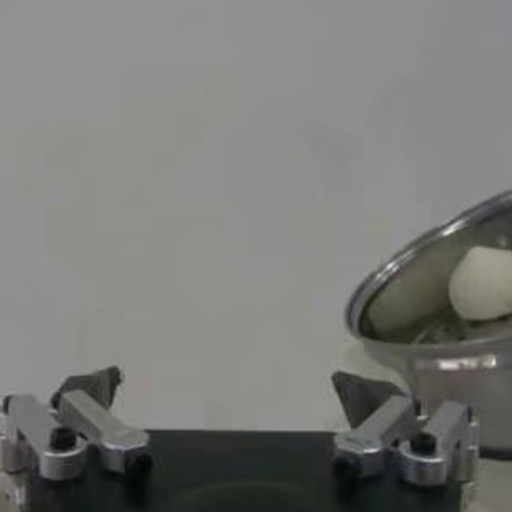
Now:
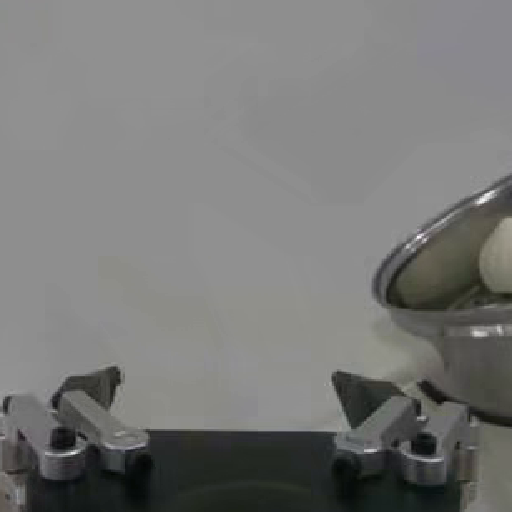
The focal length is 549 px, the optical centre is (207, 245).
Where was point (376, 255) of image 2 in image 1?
[352, 278]
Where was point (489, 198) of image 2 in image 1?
[457, 228]
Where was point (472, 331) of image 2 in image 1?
[440, 363]
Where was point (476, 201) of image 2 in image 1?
[443, 231]
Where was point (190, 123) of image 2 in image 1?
[170, 149]
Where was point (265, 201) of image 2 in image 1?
[243, 226]
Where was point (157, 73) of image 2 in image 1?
[137, 100]
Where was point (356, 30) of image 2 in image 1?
[331, 61]
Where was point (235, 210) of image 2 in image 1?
[214, 234]
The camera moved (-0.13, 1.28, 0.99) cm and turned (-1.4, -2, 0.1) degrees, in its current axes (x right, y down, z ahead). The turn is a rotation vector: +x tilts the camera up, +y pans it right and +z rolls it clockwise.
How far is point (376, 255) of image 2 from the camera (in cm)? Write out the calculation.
Same point in image 1: (352, 278)
Lens distortion: small
Corrected for the turn = (352, 278) rotated by (1.4, 2, -0.1) degrees = (373, 265)
Parallax in y = 265 - 255 = 10 px
Pixels from centre = 265 - 245 = 20 px
Depth = (focal length × move down - pixels from centre × move ahead) / parallax = (549 × 1.28 - 20 × 0.99) / 10 = (702.72 - 19.8) / 10 = 682.92 / 10 = 68.3 cm
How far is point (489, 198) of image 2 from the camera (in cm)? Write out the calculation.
Same point in image 1: (457, 228)
Lens distortion: small
Corrected for the turn = (457, 228) rotated by (1.4, 2, -0.1) degrees = (481, 214)
Parallax in y = 214 - 198 = 16 px
Pixels from centre = 214 - 245 = -31 px
Depth = (focal length × move down - pixels from centre × move ahead) / parallax = (549 × 1.28 - (-31) × 0.99) / 16 = (702.72 - (-30.69)) / 16 = 733.41 / 16 = 45.8 cm
